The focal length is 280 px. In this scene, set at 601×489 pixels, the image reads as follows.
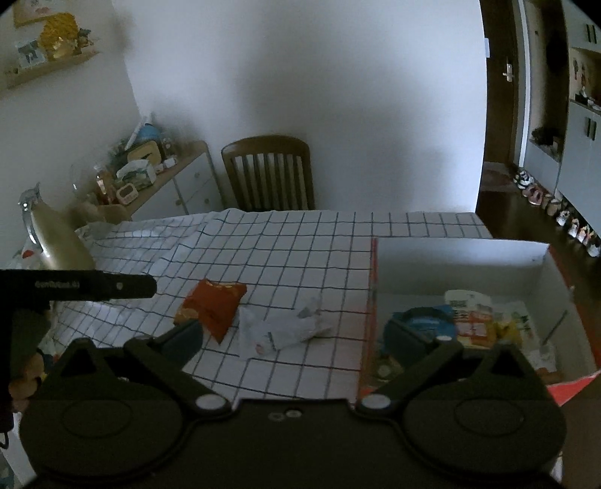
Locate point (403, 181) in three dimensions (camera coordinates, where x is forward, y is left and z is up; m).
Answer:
(1.160, -0.490, 0.339)

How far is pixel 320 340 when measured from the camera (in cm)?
37.3

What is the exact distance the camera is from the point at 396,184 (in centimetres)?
117.8

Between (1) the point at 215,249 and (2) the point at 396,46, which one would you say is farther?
(2) the point at 396,46

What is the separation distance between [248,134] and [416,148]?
74.1 cm

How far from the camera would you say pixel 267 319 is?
418 millimetres

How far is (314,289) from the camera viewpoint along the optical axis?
1.479 feet

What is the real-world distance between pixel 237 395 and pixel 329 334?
15.1cm

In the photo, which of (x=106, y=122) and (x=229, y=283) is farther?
(x=106, y=122)

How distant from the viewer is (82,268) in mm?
578

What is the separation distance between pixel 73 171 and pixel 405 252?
1164mm

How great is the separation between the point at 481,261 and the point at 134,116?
151.1cm

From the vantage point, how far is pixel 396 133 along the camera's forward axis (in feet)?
3.37

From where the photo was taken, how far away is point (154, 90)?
3.502 feet

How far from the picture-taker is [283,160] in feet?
3.78

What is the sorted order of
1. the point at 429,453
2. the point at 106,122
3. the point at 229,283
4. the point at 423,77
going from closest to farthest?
the point at 429,453 < the point at 229,283 < the point at 423,77 < the point at 106,122

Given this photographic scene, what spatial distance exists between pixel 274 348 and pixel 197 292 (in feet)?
0.47

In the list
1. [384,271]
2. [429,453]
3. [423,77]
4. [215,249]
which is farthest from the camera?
[423,77]

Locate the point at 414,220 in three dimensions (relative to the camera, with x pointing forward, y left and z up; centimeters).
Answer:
(54.5, -25.1, 7.6)

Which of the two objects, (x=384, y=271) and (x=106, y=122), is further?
(x=106, y=122)

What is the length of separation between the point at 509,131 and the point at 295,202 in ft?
8.28

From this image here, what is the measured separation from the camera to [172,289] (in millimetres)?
508

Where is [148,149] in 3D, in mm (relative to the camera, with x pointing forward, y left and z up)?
(1039, 635, 468)
